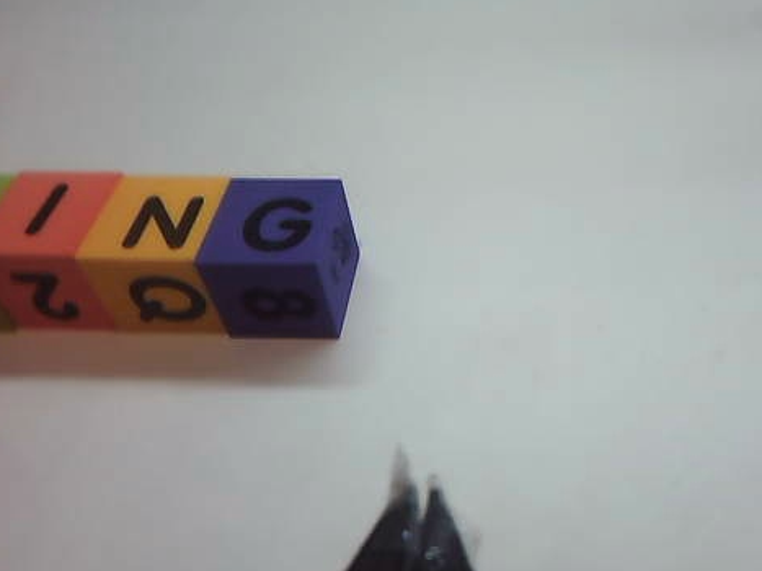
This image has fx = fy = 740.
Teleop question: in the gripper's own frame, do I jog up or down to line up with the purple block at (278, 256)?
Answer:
down
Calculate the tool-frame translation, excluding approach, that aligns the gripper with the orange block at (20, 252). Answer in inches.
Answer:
left: 7.4, down: 3.6
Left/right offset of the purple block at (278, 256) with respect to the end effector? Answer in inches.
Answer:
left: 3.2
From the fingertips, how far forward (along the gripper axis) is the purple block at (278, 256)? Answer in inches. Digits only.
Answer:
7.2
